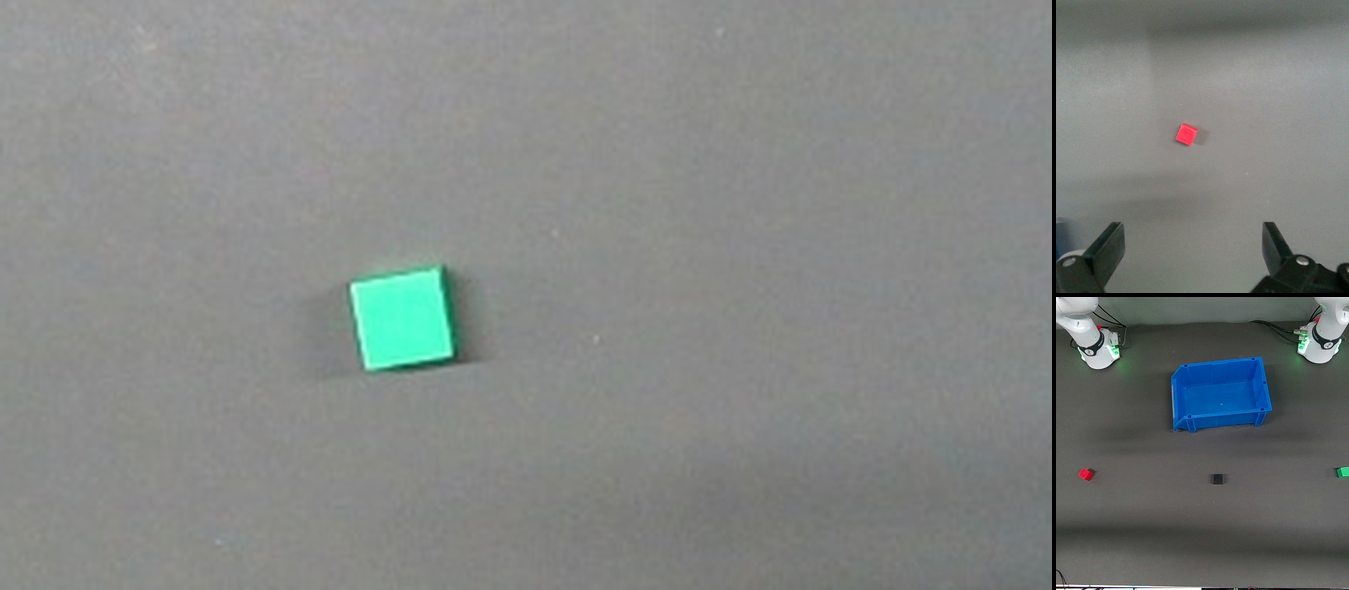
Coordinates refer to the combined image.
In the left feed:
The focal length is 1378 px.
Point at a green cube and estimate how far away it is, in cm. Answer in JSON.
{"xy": [401, 319], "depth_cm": 54.4}
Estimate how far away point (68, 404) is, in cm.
58.1
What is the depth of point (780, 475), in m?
0.59
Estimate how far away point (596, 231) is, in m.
0.57
